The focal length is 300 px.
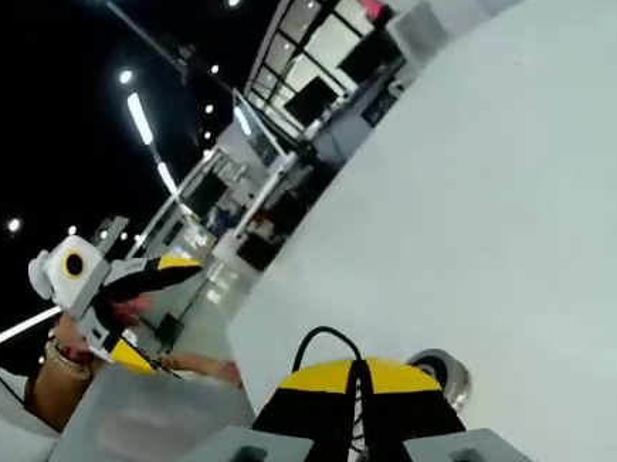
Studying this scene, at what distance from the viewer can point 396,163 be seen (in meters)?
0.464

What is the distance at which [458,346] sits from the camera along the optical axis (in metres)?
0.157

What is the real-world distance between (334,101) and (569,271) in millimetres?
2891

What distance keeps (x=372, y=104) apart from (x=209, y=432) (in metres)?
2.236

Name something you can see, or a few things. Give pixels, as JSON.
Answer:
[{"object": "wheel", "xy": [440, 377]}]

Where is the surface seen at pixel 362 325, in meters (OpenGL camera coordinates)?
(0.046, -0.084, -0.254)

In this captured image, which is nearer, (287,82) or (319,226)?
(319,226)

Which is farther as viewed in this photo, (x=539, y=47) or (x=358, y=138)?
(x=358, y=138)

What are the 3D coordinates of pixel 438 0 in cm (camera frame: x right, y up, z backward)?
(75.4, 144.3, -132.7)

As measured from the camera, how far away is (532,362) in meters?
0.109

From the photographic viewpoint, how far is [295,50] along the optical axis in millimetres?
3618

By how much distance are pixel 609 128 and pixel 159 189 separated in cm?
539.6

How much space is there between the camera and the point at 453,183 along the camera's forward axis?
0.283 meters

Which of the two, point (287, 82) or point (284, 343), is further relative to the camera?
point (287, 82)

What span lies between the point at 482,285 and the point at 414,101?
24.40 inches

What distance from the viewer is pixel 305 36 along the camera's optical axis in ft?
10.830

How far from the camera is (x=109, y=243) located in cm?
391.2

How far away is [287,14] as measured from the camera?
3.129 metres
